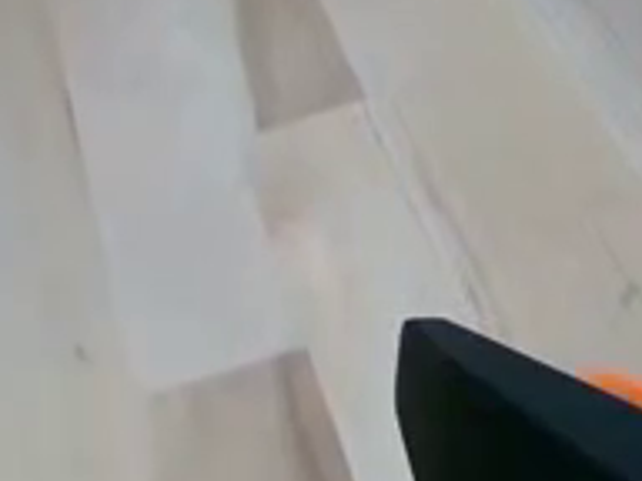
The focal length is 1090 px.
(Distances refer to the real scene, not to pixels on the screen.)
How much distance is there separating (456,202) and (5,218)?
0.125 meters

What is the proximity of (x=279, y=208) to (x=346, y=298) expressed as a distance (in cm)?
3.4

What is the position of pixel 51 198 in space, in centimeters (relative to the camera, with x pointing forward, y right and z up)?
(30.7, -7.8, 1.2)

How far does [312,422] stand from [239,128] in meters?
0.094

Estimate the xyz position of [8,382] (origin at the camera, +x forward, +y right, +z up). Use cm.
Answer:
(27.2, -8.0, -3.7)

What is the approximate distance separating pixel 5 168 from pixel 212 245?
7.5cm

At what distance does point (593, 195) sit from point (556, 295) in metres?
0.030

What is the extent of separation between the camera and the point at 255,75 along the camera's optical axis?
1.059ft

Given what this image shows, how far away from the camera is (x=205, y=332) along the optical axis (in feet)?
0.898

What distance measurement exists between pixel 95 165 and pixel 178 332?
0.066 meters

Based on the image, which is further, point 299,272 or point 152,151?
point 152,151

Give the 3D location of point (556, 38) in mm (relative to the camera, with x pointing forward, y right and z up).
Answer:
(314, 62, 56)

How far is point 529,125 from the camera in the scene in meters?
0.297

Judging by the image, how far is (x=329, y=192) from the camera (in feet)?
0.965

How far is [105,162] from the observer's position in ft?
1.024

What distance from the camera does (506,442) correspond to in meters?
0.092

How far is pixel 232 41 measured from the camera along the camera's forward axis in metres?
0.333

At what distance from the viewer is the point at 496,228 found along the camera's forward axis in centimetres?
28.0

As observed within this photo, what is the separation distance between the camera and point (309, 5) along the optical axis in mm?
336
